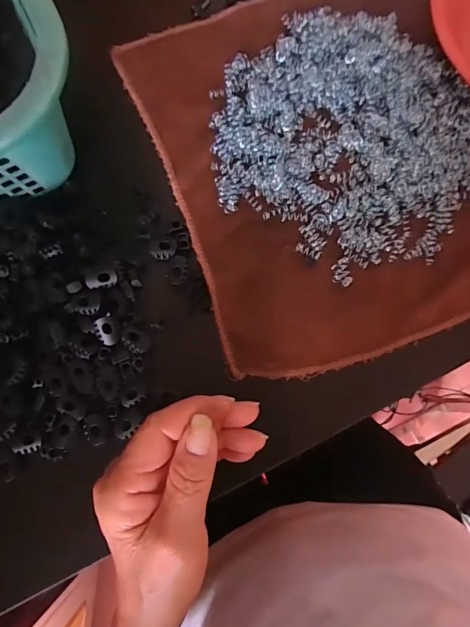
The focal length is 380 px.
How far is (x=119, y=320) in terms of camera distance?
0.865 feet

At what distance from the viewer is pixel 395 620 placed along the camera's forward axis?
253 millimetres

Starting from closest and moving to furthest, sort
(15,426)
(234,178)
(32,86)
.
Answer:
(32,86) < (15,426) < (234,178)

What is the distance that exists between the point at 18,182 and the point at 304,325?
21.4 centimetres

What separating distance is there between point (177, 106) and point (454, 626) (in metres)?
0.420

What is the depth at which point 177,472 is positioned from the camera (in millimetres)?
187

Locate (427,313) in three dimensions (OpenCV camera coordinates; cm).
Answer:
(13.3, 0.1, 27.0)

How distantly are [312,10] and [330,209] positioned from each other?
0.169 metres

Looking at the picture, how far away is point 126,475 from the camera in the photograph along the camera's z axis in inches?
7.28

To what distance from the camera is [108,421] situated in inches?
9.94

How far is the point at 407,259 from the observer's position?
0.277 meters

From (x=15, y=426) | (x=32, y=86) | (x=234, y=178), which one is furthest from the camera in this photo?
(x=234, y=178)

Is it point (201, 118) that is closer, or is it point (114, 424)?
point (114, 424)

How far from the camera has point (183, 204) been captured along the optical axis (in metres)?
0.287

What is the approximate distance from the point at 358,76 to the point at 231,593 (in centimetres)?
42.6

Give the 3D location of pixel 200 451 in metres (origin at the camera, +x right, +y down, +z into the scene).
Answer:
(-0.018, 0.072, 0.192)

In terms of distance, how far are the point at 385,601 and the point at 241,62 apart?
1.360ft

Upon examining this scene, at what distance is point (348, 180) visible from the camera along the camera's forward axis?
0.945 ft

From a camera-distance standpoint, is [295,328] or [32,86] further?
[295,328]

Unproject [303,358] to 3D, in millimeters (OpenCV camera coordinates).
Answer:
(48, 32, 270)

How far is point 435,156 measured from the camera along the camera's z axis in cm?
28.1

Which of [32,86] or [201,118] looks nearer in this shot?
[32,86]

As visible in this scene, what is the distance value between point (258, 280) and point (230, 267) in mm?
22
